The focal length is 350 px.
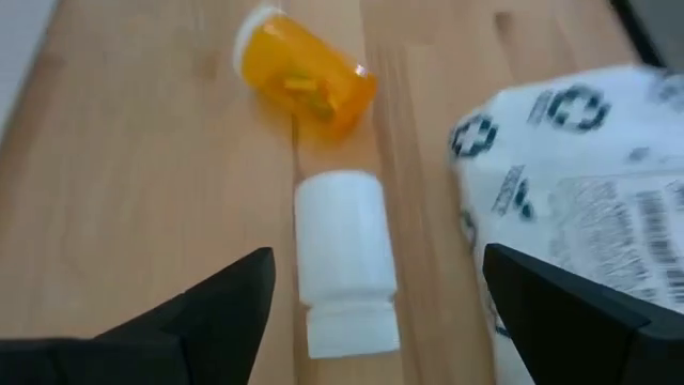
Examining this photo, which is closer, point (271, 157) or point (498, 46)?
point (271, 157)

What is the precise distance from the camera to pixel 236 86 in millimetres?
216

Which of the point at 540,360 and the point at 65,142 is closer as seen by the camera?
the point at 540,360

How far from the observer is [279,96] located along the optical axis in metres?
0.20

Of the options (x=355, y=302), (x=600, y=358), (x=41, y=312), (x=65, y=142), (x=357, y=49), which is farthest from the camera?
(x=357, y=49)

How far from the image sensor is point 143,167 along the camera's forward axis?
0.19 metres

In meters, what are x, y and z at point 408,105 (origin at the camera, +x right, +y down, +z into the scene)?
(0.040, -0.057, 0.217)

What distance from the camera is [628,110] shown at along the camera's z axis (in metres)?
0.15

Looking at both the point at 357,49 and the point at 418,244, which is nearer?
the point at 418,244

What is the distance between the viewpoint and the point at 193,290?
76mm

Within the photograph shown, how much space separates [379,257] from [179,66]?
0.18 metres

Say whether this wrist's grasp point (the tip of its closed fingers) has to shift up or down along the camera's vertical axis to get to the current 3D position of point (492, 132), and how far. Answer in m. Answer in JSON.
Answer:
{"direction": "up", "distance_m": 0.050}

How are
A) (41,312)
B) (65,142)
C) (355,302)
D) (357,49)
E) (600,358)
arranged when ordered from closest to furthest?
(600,358) → (355,302) → (41,312) → (65,142) → (357,49)

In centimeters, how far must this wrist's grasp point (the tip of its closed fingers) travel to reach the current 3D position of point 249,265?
4.0

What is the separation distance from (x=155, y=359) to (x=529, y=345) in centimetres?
8.2

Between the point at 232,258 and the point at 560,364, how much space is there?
0.461ft

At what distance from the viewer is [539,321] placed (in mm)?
81

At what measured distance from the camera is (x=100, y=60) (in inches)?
8.64

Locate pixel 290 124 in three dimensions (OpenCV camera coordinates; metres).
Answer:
(-0.033, -0.043, 0.206)

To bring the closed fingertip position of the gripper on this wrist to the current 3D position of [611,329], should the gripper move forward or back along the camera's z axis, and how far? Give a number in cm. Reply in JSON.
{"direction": "back", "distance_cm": 4.8}

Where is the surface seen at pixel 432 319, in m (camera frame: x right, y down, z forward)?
(0.041, 0.058, 0.164)

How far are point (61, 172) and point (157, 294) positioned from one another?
0.299 ft

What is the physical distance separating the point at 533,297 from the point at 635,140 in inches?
4.56

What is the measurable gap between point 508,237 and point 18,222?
0.770ft

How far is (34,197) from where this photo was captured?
0.18 m

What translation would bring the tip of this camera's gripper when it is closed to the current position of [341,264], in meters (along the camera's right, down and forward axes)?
(-0.011, 0.007, 0.022)

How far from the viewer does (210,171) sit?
0.19 metres
